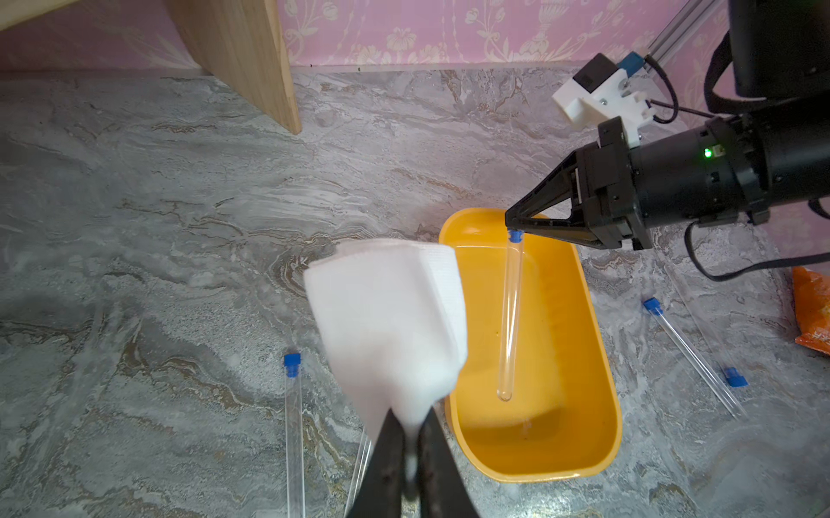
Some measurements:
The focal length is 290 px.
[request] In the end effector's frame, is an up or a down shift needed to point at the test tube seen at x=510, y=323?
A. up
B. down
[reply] B
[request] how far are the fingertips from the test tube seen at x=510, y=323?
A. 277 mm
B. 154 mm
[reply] A
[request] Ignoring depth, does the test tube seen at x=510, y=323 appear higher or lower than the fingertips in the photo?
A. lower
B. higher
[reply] B
